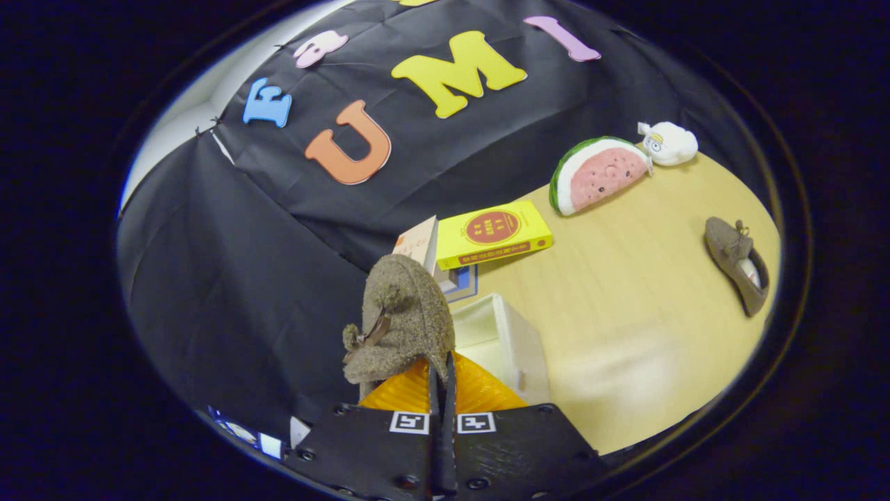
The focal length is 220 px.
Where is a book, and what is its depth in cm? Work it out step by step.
Position in the image: (494, 232)
Edges: (437, 245), (544, 222)
Apparent size = √((544 - 437)² + (245 - 222)²) = 109 px
True size ≈ 26.5 cm
Distance from the camera = focal length × true size / apparent size = 220 × 26.5 / 109 = 53.5 cm
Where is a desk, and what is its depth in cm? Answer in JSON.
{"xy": [626, 313], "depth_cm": 26.1}
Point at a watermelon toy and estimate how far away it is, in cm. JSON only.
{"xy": [598, 173], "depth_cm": 39.9}
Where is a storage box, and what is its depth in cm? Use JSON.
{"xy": [511, 341], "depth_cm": 22.2}
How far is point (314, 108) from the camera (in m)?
0.541
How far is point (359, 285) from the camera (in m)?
0.990
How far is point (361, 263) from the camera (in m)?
1.030
